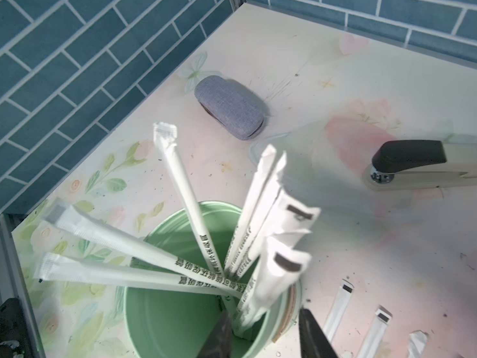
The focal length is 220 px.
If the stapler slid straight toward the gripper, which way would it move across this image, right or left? left
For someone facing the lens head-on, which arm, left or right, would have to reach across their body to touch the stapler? right
